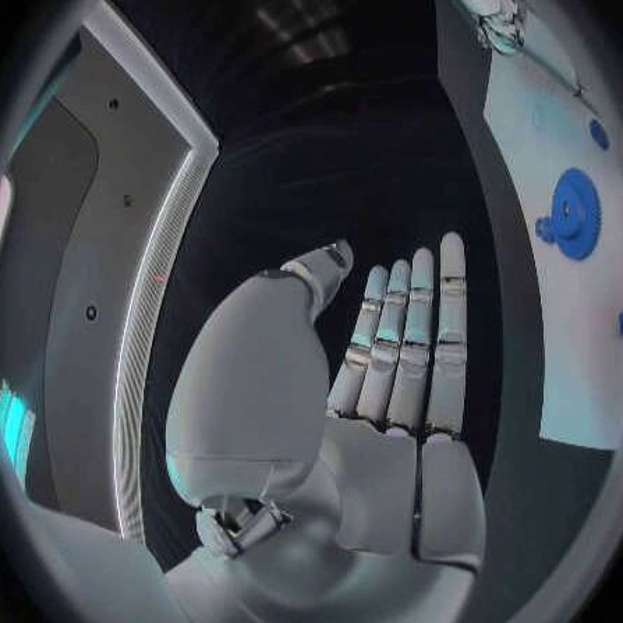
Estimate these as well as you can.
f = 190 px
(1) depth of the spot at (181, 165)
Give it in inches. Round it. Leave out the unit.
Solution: 45
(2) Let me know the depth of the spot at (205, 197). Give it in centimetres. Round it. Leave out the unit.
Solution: 120
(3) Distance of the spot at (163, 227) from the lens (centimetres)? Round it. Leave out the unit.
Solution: 105
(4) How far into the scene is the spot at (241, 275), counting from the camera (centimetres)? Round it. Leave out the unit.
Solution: 82
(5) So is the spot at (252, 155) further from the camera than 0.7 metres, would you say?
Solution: yes
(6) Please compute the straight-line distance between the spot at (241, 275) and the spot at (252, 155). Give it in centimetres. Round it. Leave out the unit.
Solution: 81
